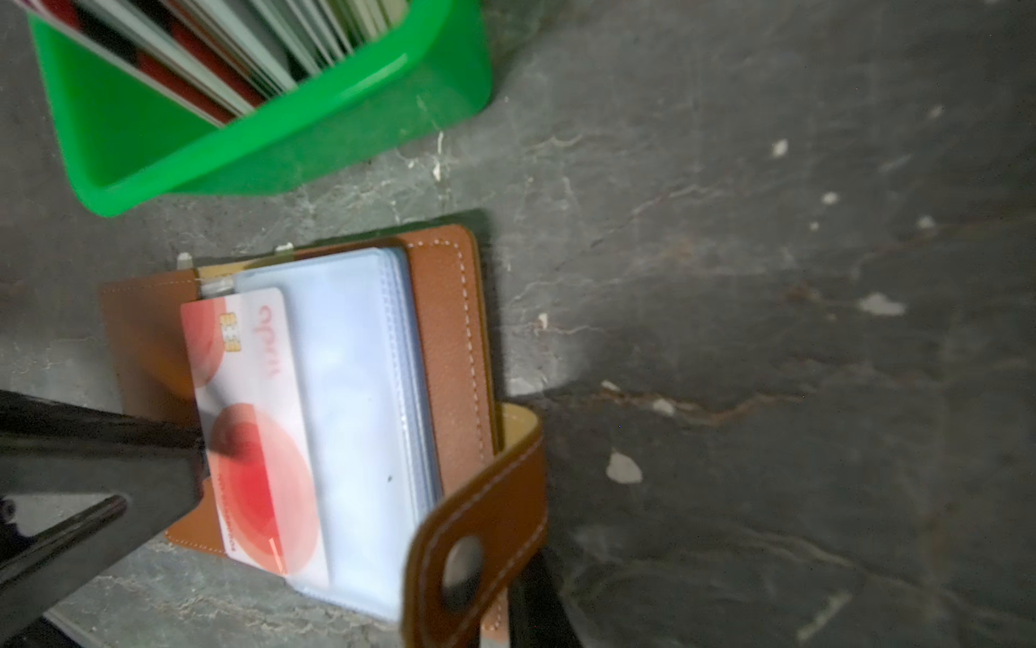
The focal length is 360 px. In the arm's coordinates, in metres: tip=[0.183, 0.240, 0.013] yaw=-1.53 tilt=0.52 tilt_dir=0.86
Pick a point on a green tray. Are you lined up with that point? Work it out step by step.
Green tray: pixel (138, 147)
Where the gripper would land: (497, 521)
Offset right in the picture ≈ -0.076 m
Offset up in the picture ≈ 0.090 m
Picture right, in the arm's axes = (cos(yaw), sin(yaw)) = (cos(-1.53), sin(-1.53)) = (0.041, -0.999)
Picture up, in the arm's axes = (-sin(yaw), cos(yaw)) = (0.999, 0.041)
Move = offset right · picture right + offset up · picture up = -0.076 · (0.041, -0.999) + 0.090 · (0.999, 0.041) = (0.087, 0.080) m
New position = tip + move = (0.183, 0.240) + (0.087, 0.080) = (0.270, 0.320) m
Distance to move = √(0.087² + 0.080²) = 0.118 m
Lined up (within 0.02 m)? 0.118 ≥ 0.02, so no
